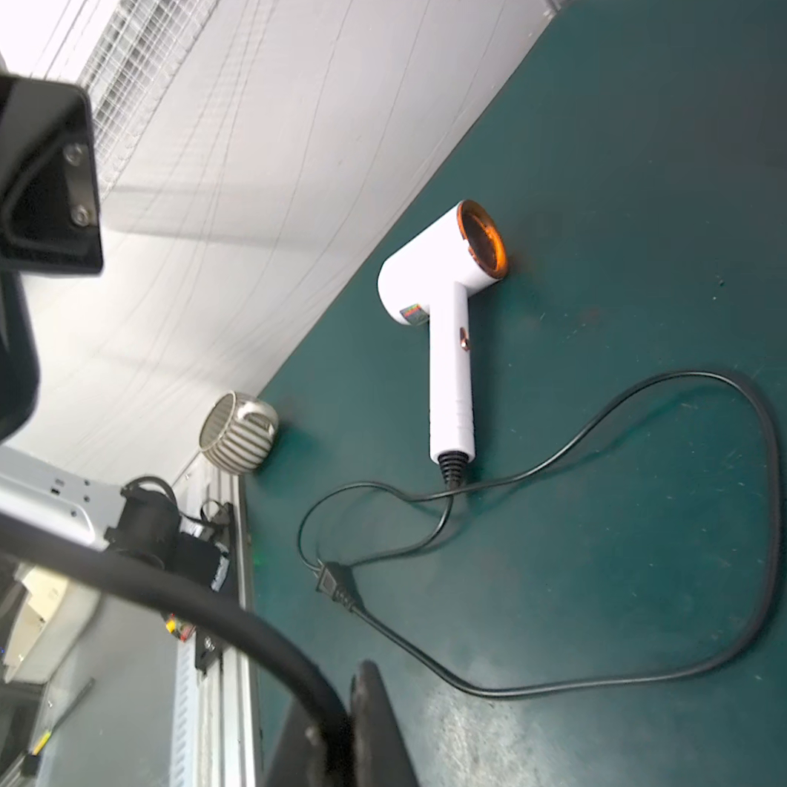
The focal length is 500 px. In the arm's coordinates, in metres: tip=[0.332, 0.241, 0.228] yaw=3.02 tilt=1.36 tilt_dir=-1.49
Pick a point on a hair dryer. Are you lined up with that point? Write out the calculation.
Hair dryer: at (450, 370)
Where the gripper would land if lowered straight down: (334, 694)
Gap right in the image ≈ -0.044 m (as if seen from straight overhead; perspective puts the point's pixel right of the landing spot)
Gap up in the image ≈ 0.302 m
Image right, in the arm's axes = (cos(yaw), sin(yaw)) = (cos(3.02), sin(3.02)) = (-0.993, 0.121)
Image up, in the arm's axes = (-sin(yaw), cos(yaw)) = (-0.121, -0.993)
Move = gap right * image right + gap up * image up = -0.044 * (-0.993, 0.121) + 0.302 * (-0.121, -0.993) = (0.007, -0.305) m
New position = tip + move = (0.332, 0.241) + (0.007, -0.305) = (0.339, -0.064) m
Distance to move = sqrt(0.007^2 + (-0.305)^2) = 0.305 m
Lined up (within 0.02 m)? 0.305 >= 0.02, so no
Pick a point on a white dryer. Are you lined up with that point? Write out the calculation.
White dryer: at (442, 323)
Where the gripper would land if lowered straight down: (334, 694)
Gap right in the image ≈ -0.035 m (as if seen from straight overhead; perspective puts the point's pixel right of the landing spot)
Gap up in the image ≈ 0.347 m
Image right, in the arm's axes = (cos(yaw), sin(yaw)) = (cos(3.02), sin(3.02)) = (-0.993, 0.121)
Image up, in the arm's axes = (-sin(yaw), cos(yaw)) = (-0.121, -0.993)
Move = gap right * image right + gap up * image up = -0.035 * (-0.993, 0.121) + 0.347 * (-0.121, -0.993) = (-0.007, -0.349) m
New position = tip + move = (0.332, 0.241) + (-0.007, -0.349) = (0.325, -0.108) m
Distance to move = sqrt((-0.007)^2 + (-0.349)^2) = 0.349 m
Lined up (within 0.02 m)? 0.349 >= 0.02, so no
